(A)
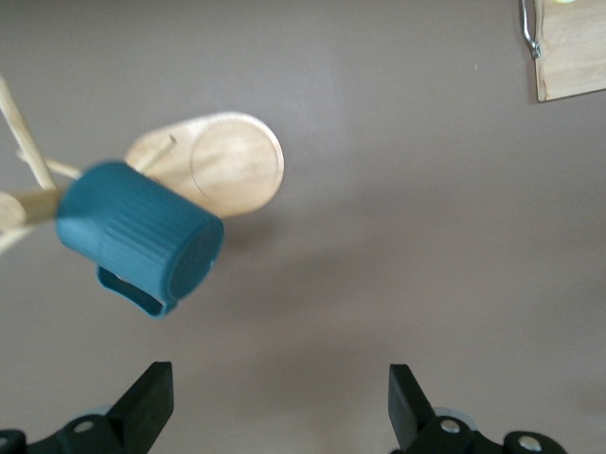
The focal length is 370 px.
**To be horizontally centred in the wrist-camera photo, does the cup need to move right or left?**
right

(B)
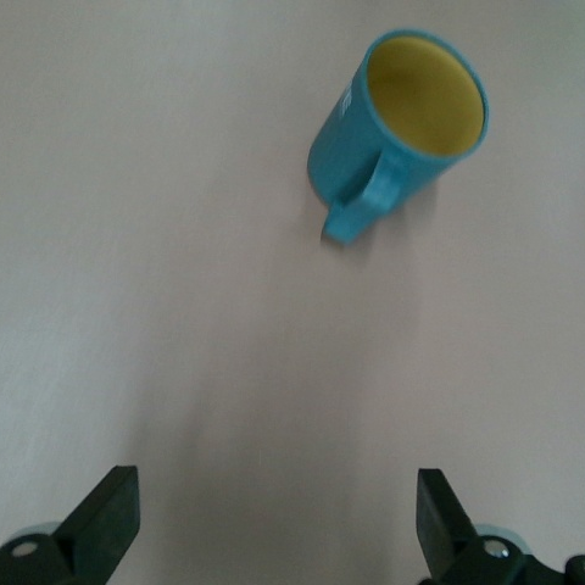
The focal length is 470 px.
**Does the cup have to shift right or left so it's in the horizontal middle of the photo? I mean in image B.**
left

